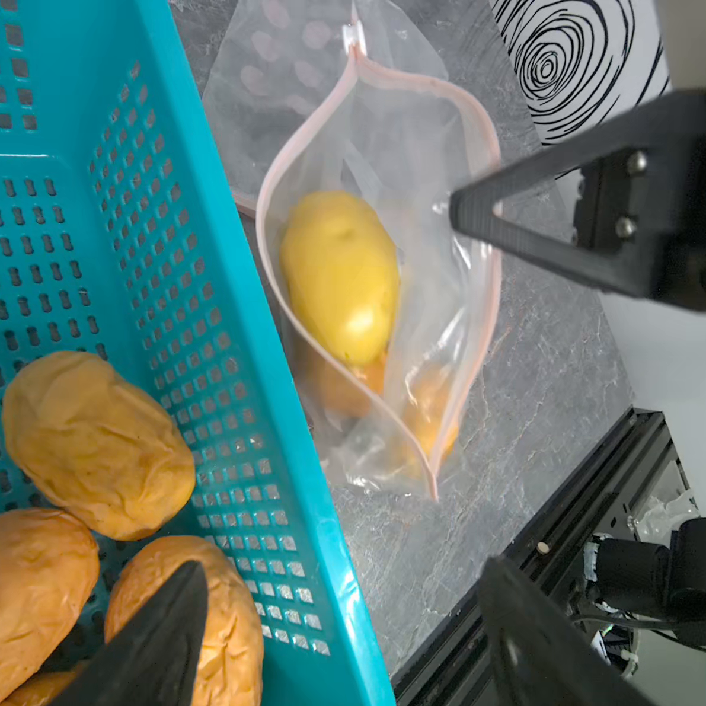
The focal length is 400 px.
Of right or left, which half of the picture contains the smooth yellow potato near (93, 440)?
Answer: Left
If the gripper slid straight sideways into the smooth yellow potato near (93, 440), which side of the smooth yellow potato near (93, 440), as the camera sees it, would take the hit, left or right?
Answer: Right
